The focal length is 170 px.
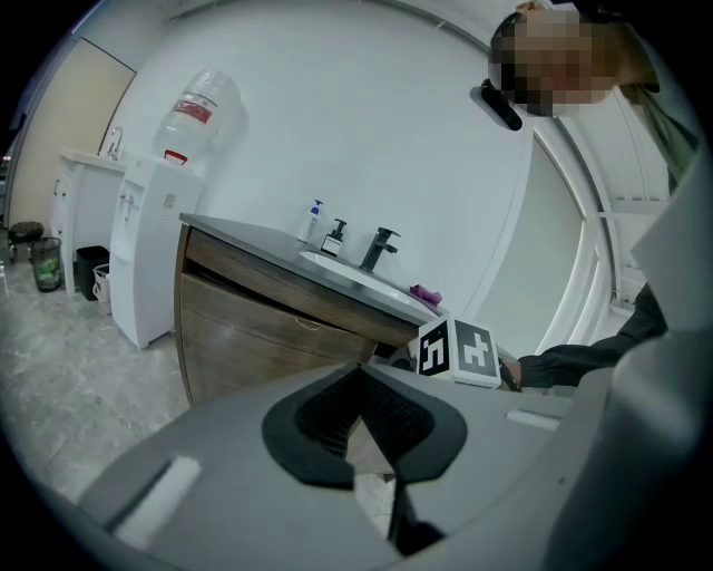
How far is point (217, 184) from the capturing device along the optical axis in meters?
0.549

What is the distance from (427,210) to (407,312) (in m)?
0.579

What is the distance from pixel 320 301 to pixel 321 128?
2.435 ft

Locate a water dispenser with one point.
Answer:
(152, 255)

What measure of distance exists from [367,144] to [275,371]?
0.823 meters

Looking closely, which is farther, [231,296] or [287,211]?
[287,211]

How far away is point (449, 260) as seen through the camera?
72.3cm

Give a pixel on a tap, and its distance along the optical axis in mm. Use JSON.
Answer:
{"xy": [379, 249], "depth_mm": 618}

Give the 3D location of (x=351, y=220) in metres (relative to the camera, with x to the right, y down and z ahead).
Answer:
(-0.020, -0.256, 0.647)

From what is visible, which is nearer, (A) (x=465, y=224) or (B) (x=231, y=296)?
(B) (x=231, y=296)

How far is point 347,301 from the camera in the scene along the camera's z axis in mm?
244

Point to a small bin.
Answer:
[45,263]

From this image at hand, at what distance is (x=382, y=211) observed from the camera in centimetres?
64.9

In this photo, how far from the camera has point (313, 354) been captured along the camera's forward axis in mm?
266

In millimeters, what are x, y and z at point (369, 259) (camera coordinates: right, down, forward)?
(49, -94, 631)

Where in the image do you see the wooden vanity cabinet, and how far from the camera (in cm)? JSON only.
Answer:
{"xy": [267, 334], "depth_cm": 24.8}

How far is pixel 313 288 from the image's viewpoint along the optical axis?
0.236 metres

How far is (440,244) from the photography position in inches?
27.66

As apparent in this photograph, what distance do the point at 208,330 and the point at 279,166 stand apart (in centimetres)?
65.3

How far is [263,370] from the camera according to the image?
0.876 feet

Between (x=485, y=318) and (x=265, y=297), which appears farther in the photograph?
(x=485, y=318)
